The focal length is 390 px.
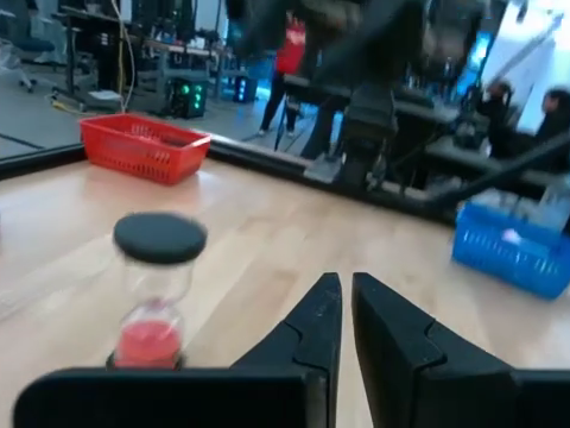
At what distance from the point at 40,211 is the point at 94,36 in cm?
400.6

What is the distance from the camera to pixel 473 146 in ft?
3.268

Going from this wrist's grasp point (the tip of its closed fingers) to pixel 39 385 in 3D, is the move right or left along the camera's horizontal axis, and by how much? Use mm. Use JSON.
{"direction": "left", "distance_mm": 40}

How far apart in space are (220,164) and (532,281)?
49.7cm

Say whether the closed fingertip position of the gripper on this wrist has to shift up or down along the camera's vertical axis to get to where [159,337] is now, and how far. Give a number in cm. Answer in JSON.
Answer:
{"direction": "down", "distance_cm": 4.3}

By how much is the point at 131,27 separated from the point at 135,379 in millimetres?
4314

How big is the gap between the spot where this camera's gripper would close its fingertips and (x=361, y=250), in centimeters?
36.9

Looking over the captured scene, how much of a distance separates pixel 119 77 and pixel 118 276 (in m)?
4.065

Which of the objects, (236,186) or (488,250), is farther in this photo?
(236,186)

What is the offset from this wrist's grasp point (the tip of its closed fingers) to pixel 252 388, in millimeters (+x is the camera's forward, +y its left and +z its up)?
(-73, 20, 4)

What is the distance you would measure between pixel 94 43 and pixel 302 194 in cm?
393.7

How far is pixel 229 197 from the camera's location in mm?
539

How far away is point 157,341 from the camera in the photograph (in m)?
0.200

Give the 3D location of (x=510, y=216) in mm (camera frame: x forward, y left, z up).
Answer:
(529, -322, -4)

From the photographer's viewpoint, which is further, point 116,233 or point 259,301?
point 259,301

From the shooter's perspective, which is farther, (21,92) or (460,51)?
(21,92)

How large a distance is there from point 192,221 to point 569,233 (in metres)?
0.592

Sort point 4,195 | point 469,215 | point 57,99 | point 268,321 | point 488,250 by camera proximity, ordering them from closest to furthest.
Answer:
point 268,321, point 4,195, point 488,250, point 469,215, point 57,99

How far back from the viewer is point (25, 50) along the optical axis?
389.2 cm

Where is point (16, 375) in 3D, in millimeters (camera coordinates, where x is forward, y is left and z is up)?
(224, 152, -91)

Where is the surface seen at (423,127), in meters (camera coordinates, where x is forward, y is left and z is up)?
(0.881, -0.324, 0.201)

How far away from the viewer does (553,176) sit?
0.822m

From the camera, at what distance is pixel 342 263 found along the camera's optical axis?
425 mm

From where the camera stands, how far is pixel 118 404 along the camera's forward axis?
3.7cm

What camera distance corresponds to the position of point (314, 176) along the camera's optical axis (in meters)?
0.653

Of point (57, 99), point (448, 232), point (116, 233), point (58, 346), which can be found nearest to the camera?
point (116, 233)

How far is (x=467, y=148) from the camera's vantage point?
3.226 ft
